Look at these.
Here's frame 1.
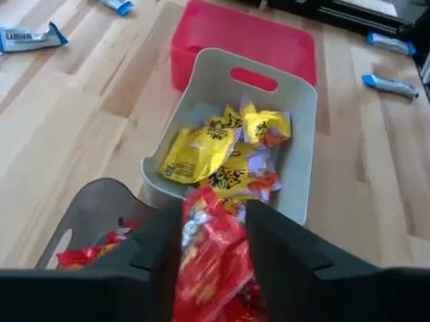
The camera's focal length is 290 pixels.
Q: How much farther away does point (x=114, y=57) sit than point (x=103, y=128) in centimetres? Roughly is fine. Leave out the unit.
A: 7
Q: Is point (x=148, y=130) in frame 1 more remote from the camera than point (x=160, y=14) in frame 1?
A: Nope.
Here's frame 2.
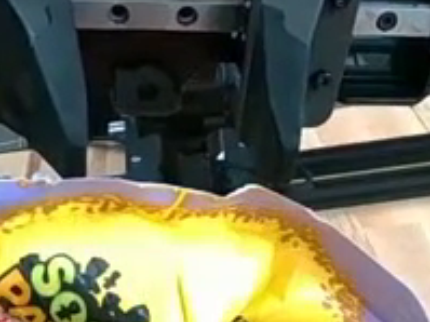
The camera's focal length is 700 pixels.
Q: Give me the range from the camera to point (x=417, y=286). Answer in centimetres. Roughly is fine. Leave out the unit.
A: 54
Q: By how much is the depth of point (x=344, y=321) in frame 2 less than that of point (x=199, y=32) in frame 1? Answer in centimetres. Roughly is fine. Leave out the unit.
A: 33
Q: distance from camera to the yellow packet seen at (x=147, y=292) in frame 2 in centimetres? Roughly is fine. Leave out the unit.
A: 9
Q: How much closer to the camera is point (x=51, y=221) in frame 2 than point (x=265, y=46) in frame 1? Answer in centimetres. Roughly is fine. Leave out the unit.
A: 35
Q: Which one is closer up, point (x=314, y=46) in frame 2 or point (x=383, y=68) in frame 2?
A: point (x=314, y=46) in frame 2
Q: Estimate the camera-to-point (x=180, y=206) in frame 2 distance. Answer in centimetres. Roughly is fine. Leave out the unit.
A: 10
